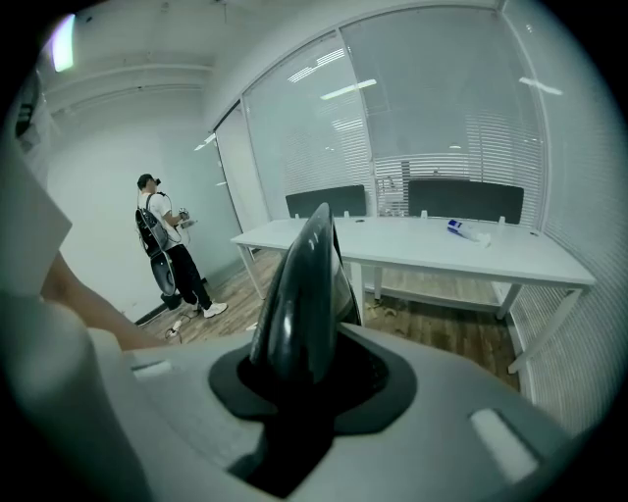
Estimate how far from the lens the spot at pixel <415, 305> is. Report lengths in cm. 110
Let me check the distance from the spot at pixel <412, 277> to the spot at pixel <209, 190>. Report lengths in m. 2.86
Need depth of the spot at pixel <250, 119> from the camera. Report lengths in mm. 1265
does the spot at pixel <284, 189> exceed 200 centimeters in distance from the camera no
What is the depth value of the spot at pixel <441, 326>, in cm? 85
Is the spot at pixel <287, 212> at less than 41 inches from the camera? no
